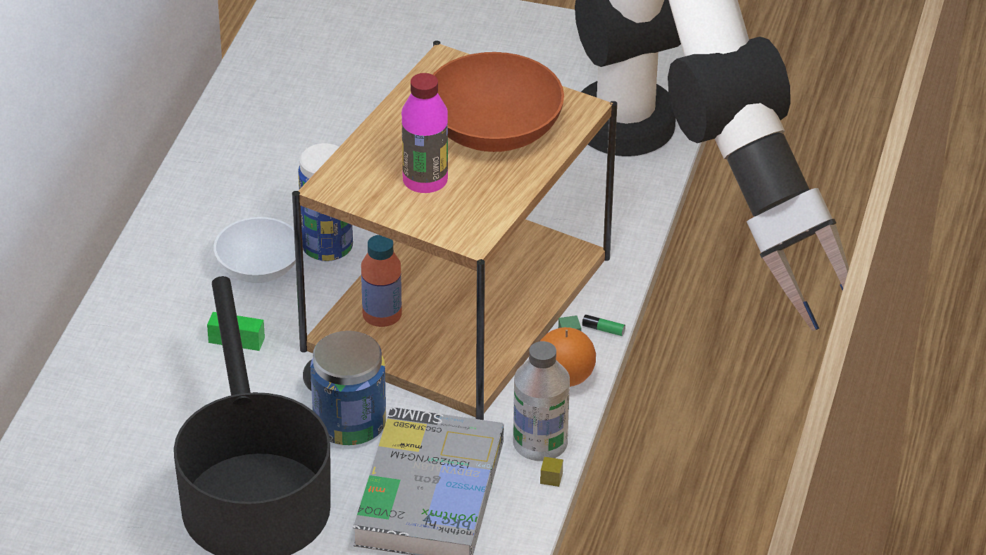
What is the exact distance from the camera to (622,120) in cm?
360.0

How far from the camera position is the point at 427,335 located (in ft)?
10.939

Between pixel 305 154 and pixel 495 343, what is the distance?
1.060 ft

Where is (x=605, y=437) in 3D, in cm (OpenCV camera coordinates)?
(17.5, 25.0, 442.6)

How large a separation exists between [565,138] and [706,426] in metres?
1.282

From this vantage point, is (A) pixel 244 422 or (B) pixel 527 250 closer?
(A) pixel 244 422

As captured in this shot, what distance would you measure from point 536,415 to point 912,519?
130.3cm

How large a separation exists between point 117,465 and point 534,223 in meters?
0.621

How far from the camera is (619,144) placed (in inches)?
141.39

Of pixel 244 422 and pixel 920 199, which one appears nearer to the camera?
pixel 244 422

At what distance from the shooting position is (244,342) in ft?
10.927

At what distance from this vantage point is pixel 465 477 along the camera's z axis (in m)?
3.143

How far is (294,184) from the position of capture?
11.683 feet

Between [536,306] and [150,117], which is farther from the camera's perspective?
[150,117]

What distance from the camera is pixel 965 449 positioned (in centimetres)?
441.4

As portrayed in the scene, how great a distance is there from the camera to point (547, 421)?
3.163 meters

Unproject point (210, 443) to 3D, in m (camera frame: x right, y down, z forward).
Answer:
(-0.315, 0.185, 3.167)

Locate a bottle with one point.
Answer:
(381, 283)
